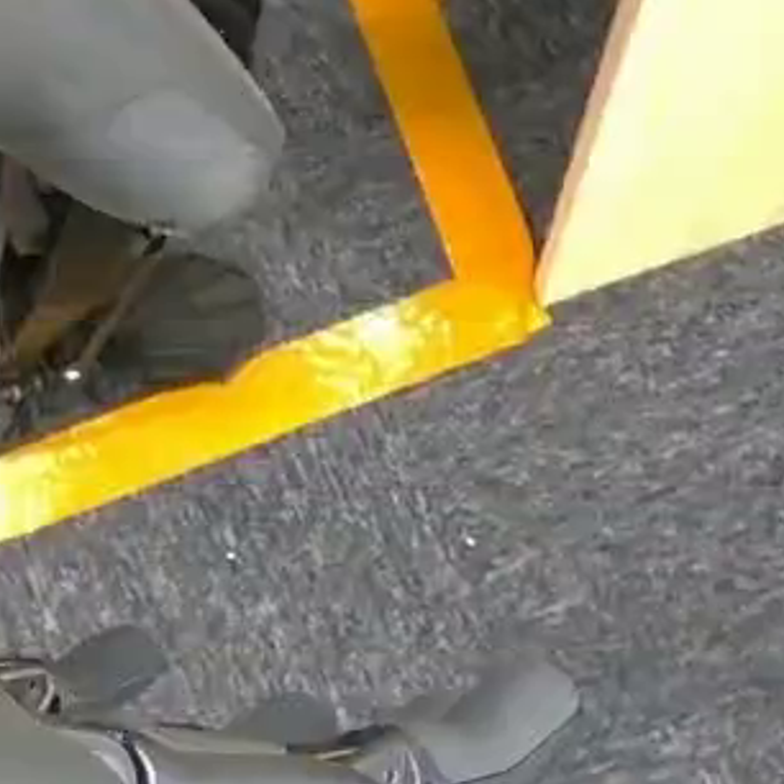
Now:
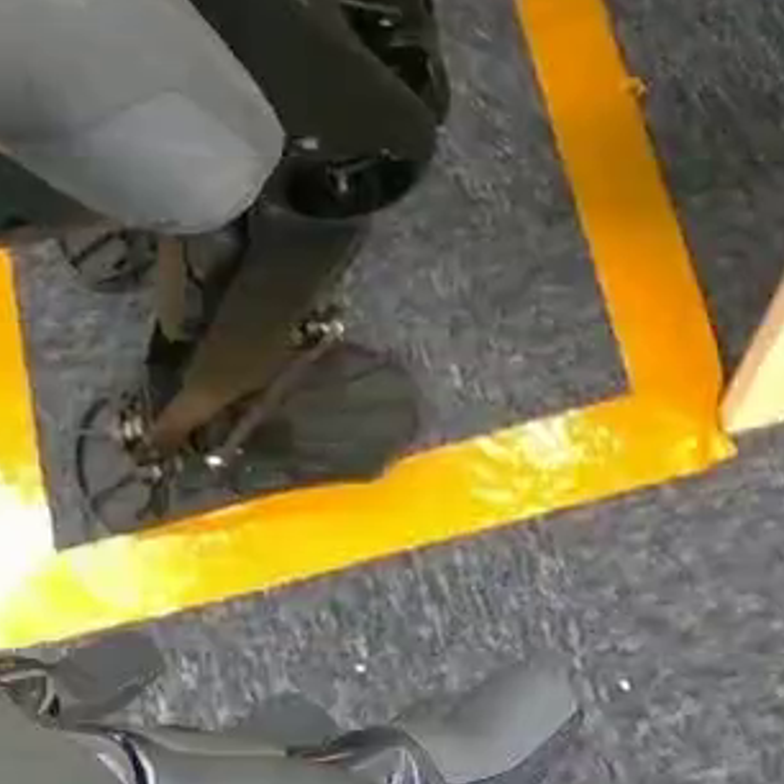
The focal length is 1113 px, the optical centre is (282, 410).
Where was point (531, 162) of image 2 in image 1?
[345, 68]
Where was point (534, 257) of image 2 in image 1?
[355, 157]
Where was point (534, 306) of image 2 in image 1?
[359, 203]
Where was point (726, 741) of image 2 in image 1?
[562, 579]
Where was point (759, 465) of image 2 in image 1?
[572, 331]
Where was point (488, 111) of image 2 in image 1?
[299, 21]
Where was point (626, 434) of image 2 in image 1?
[452, 315]
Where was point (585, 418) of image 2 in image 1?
[414, 304]
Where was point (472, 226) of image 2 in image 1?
[295, 132]
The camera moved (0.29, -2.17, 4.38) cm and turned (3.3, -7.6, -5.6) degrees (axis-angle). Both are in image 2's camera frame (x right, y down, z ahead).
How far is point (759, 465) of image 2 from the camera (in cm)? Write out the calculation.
Same point in image 1: (572, 331)
Lens distortion: small
Without the rotation = (572, 331) rotated by (-3.3, 7.6, 5.6) degrees = (739, 430)
Shift in y = 430 - 465 = -35 px
Pixels from centre = 430 - 410 = 20 px
Depth = (focal length · move down - pixels from centre · move ahead) / shift = (1113 · (-2.17) - 20 · 4.38) / (-35) = (-2415.21 - 87.6) / (-35) = -2502.81 / (-35) = 71.5 cm
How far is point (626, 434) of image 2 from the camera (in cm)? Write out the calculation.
Same point in image 1: (452, 315)
Lens distortion: small
Without the rotation = (452, 315) rotated by (-3.3, 7.6, 5.6) degrees = (612, 402)
Shift in y = 402 - 434 = -32 px
Pixels from centre = 402 - 410 = -8 px
Depth = (focal length · move down - pixels from centre · move ahead) / shift = (1113 · (-2.17) - (-8) · 4.38) / (-32) = (-2415.21 - (-35.04)) / (-32) = -2380.17 / (-32) = 74.4 cm
